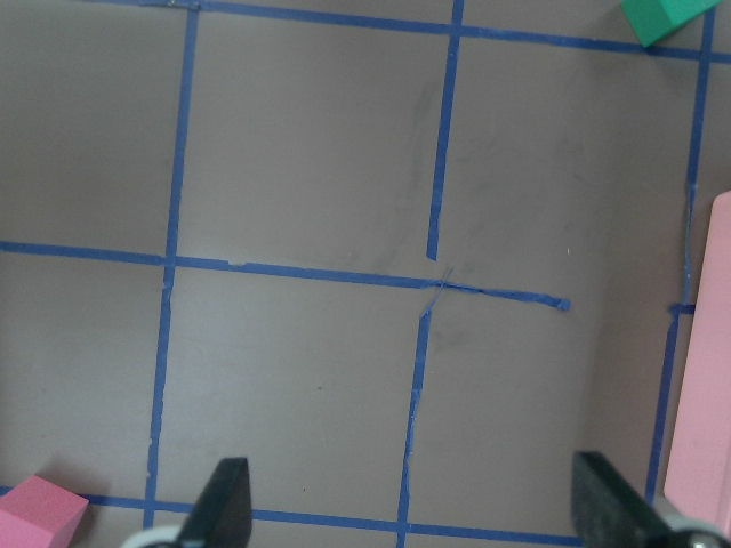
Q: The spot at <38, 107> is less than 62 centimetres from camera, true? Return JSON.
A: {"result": true}
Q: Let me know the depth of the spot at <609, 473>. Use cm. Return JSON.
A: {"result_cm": 13}
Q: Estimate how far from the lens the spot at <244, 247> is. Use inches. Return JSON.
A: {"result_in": 20}
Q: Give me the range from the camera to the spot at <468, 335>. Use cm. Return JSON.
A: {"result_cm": 50}
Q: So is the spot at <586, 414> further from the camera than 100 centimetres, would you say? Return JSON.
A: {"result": false}
